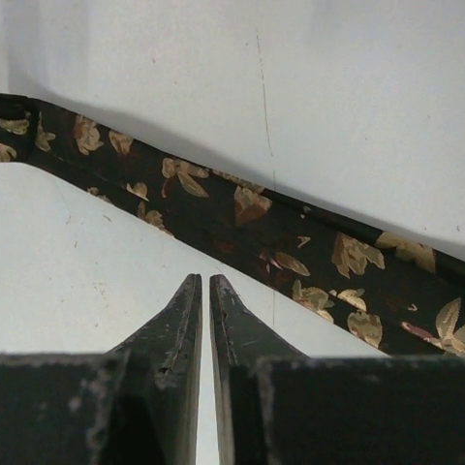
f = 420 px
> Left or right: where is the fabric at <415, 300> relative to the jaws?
From what I can see, right.
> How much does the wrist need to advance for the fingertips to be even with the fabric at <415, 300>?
0.9 in.
